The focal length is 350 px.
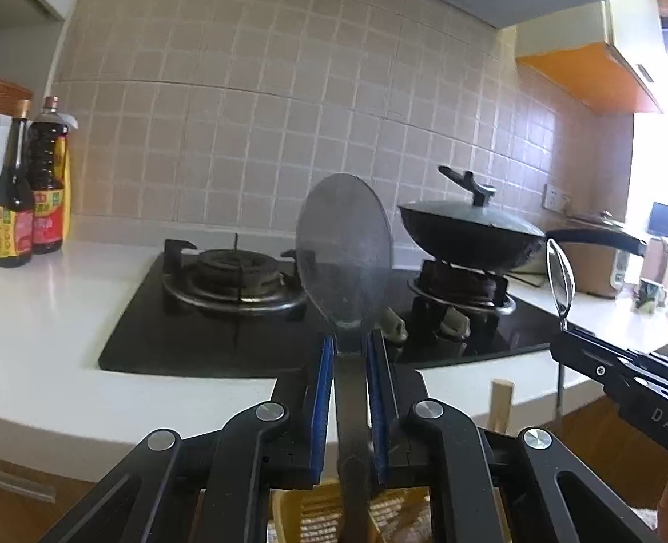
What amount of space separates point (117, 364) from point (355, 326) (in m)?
0.25

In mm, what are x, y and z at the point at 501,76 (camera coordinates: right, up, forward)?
(505, 592, 862)

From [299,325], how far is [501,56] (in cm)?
100.1

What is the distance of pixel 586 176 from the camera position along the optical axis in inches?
43.12

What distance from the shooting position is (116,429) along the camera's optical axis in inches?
7.69

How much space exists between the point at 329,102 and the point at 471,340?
0.60 meters

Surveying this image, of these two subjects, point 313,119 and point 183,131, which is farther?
point 313,119

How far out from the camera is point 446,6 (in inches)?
29.41

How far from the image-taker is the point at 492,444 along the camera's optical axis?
0.235ft

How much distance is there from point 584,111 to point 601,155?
0.627 feet

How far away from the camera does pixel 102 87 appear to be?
0.57 metres

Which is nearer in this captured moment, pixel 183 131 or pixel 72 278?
pixel 72 278

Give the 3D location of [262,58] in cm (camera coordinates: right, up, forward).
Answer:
(-16.4, 47.0, 66.8)

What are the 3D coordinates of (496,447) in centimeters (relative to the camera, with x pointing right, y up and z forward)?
(3.8, -4.3, 7.0)

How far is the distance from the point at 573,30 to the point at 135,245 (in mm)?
1254

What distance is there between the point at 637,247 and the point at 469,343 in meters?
0.27

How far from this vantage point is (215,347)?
1.117 ft

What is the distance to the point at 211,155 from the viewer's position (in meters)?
0.70

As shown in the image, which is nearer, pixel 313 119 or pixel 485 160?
pixel 313 119

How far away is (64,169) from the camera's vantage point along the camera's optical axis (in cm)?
52.2

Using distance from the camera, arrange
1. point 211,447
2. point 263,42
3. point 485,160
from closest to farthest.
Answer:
point 211,447, point 263,42, point 485,160

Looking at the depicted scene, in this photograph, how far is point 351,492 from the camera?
0.368 ft

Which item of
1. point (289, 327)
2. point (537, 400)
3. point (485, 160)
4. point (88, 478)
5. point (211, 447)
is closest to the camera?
point (211, 447)
